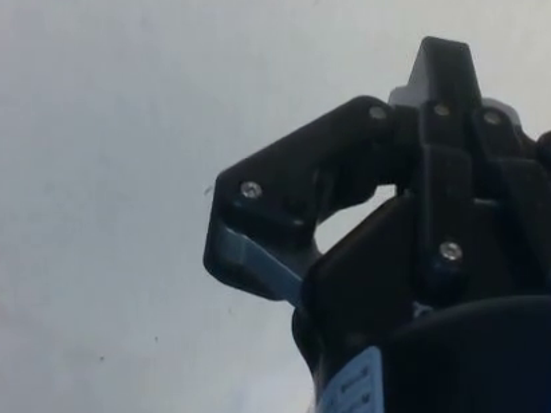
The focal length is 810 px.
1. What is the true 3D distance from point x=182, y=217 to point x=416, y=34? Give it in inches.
9 inches
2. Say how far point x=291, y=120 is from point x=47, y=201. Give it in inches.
8 inches
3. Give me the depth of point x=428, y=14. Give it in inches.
21 inches
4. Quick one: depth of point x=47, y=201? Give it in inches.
25 inches
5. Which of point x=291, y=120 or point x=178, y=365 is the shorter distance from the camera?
Point x=291, y=120
